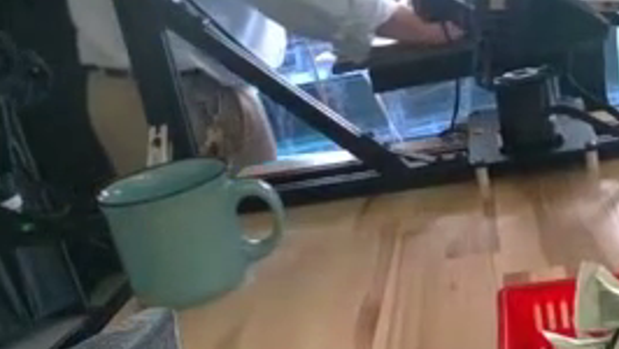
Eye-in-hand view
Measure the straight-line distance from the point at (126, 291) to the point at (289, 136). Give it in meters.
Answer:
0.295 m
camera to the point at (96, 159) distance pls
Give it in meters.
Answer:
0.770 m
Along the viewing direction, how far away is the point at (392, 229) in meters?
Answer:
0.660 m
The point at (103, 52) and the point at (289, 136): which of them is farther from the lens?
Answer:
The point at (289, 136)
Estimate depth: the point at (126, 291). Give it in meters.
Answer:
0.636 m
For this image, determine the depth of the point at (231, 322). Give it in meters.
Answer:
0.551 m
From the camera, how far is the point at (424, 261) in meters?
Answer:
0.580 m
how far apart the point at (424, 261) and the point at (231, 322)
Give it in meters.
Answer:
0.153 m
